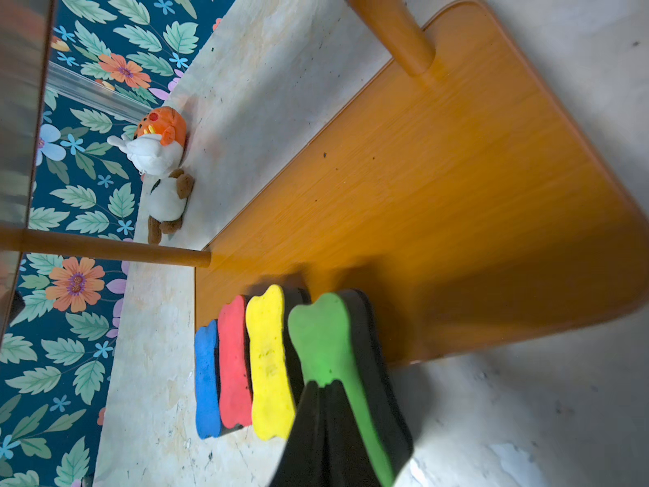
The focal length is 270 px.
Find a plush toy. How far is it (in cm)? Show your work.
Position in the image: (153, 150)
Edges: (133, 162), (179, 113)
Span in pixels = sqrt((179 - 133)^2 + (162 - 113)^2) = 67 px
Physical span ≈ 9.2 cm
Depth = focal length * physical span / span in pixels = 270 * 9.2 / 67 = 37.1 cm
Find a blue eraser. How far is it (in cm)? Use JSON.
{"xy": [207, 396], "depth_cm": 18.8}
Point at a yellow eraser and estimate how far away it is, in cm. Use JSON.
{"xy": [272, 396], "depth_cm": 13.9}
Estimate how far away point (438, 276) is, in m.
0.114
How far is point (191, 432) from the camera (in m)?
0.262
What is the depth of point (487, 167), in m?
0.107
